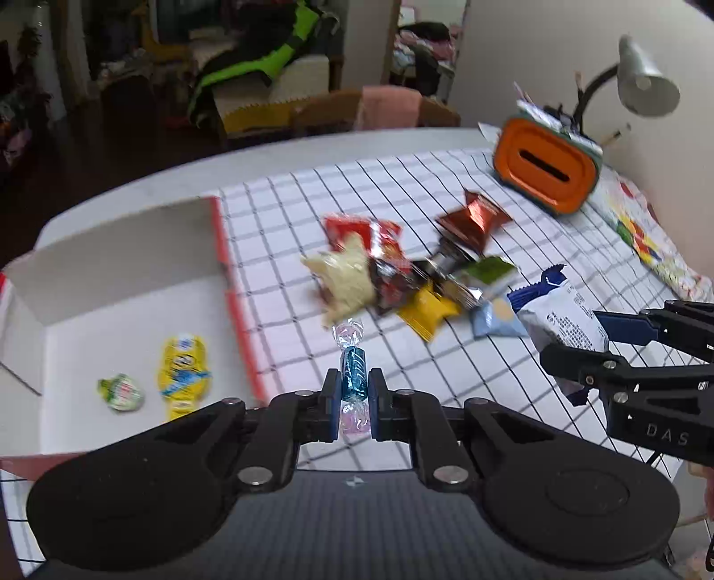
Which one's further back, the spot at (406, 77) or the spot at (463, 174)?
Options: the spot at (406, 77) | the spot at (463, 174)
the spot at (406, 77)
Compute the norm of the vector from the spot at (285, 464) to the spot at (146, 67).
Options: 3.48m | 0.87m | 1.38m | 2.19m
3.48m
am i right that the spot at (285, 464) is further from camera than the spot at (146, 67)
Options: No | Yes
No
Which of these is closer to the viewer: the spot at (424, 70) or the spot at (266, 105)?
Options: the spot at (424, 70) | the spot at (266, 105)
the spot at (266, 105)
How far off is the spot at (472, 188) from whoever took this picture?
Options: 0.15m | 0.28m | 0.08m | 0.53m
0.53m
